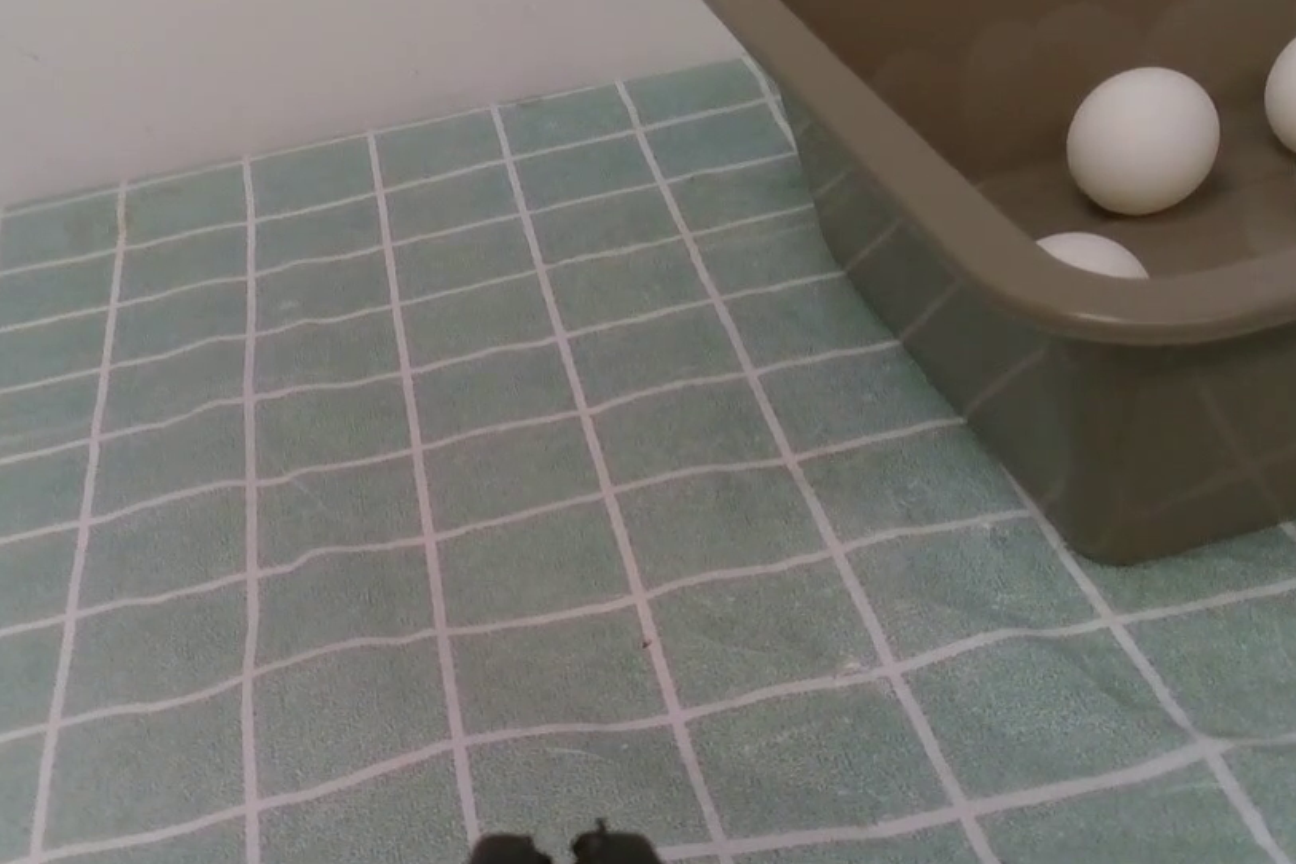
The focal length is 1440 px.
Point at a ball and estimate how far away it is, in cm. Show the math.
Pixel: (1142, 131)
Edge pixels: (1103, 82), (1182, 200)
Span in pixels = √((1182 − 1103)² + (200 − 82)²) = 142 px
Actual span ≈ 4.0 cm
Distance from the camera = focal length × actual span ÷ span in pixels = 1440 × 4.0 ÷ 142 = 40.6 cm
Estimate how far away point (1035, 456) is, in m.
0.32
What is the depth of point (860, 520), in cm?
34.5
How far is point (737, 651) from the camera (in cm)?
32.1
